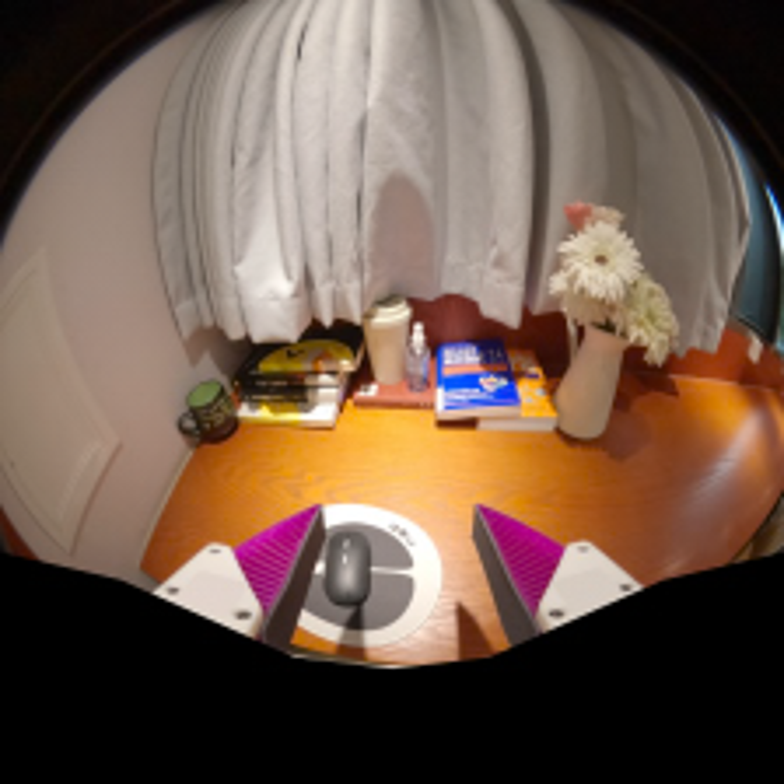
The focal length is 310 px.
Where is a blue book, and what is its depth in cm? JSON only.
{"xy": [474, 376], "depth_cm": 56.1}
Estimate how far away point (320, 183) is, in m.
0.33
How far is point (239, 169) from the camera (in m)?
0.30
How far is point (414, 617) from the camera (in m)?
0.29
